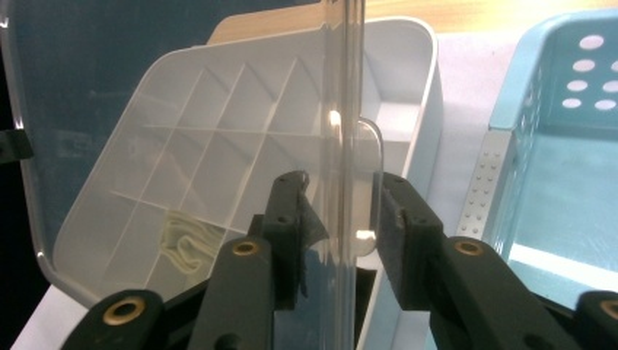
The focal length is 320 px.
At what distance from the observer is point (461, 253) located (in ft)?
0.220

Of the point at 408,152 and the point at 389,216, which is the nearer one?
the point at 389,216

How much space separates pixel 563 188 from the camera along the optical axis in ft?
0.618

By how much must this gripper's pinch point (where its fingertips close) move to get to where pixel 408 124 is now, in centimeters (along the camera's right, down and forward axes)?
(7.3, -5.0, 14.4)

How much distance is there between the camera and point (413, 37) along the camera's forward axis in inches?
8.14

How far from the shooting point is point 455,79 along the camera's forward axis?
252 millimetres

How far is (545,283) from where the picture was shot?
0.575 feet

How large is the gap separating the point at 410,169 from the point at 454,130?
9.6 cm

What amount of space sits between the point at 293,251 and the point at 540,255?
17.6 centimetres

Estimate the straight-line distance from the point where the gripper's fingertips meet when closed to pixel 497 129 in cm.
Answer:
8.7

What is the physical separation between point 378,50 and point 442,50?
0.075m

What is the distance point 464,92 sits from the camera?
24.4cm

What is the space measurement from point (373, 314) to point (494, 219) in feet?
0.224

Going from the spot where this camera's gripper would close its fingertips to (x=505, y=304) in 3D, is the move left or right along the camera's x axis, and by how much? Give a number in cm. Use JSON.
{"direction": "right", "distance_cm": 2.4}

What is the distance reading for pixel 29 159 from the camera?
0.836 ft

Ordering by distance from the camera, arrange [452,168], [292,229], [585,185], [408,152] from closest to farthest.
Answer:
[292,229]
[408,152]
[585,185]
[452,168]

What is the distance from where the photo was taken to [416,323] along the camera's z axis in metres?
0.199

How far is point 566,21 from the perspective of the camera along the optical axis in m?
0.147

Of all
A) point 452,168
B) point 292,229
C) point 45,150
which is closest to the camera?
point 292,229

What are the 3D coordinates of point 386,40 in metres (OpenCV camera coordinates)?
(0.055, -0.095, 0.220)

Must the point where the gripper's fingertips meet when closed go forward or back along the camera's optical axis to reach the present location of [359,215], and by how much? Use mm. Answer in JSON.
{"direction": "back", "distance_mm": 19}

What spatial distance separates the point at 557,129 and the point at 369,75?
0.432ft

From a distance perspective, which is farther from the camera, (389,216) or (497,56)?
(497,56)

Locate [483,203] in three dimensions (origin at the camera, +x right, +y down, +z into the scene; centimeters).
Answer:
(7.4, 1.1, 13.2)

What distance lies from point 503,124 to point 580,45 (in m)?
0.062

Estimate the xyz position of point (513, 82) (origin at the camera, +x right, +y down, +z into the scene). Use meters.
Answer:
(0.097, -0.044, 0.147)

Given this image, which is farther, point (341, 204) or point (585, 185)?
point (585, 185)
